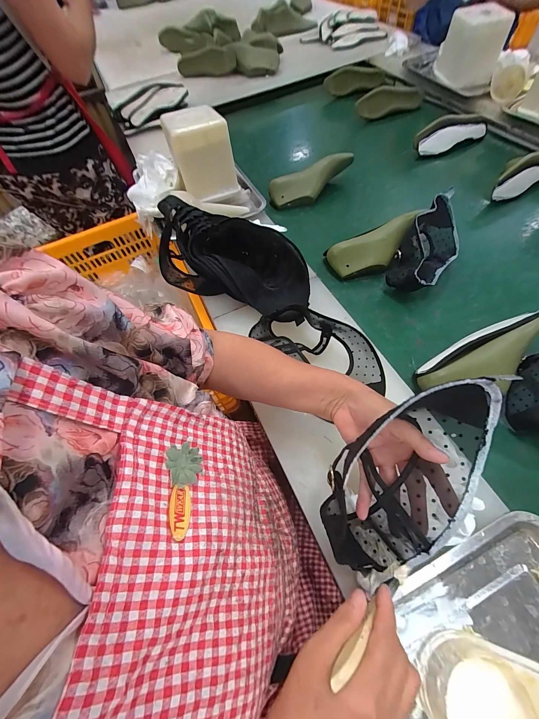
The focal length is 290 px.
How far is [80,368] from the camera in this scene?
8.63 inches

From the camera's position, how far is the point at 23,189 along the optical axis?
973 millimetres

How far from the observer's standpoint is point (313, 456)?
0.442 m

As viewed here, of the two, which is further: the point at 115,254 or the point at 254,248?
the point at 115,254

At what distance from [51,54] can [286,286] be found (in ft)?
2.918

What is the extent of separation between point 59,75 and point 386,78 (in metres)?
1.178

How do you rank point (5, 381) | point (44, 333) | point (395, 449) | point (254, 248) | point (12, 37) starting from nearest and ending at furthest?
point (5, 381) → point (44, 333) → point (395, 449) → point (254, 248) → point (12, 37)

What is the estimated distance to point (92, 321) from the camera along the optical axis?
0.748ft

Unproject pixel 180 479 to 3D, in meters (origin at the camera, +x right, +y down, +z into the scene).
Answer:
(-0.076, 0.102, 0.245)

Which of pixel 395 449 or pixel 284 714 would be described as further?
pixel 395 449

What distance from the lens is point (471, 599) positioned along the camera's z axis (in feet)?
1.126

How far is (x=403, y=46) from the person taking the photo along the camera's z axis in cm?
122.8

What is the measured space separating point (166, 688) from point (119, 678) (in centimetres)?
4.0

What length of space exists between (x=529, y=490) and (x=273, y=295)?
1.718 feet

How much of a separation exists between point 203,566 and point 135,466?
95mm

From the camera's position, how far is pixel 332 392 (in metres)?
0.349

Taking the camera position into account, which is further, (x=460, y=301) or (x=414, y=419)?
(x=460, y=301)

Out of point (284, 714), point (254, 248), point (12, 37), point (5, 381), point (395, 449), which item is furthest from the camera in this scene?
point (12, 37)

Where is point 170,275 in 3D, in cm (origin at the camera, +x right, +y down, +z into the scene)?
(-21.7, -18.2, 62.8)

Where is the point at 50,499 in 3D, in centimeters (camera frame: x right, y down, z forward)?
(-12.6, 8.1, 16.6)

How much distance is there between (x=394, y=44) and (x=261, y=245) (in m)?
1.368

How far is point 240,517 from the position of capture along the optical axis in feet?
0.897

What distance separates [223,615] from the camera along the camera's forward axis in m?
0.231
